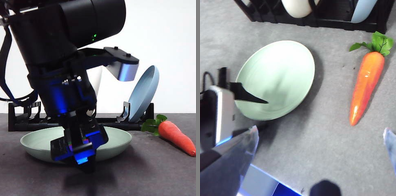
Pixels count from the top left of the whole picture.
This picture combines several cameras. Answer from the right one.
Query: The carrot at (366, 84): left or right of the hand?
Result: right
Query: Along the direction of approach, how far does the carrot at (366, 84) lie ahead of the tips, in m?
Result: 0.200
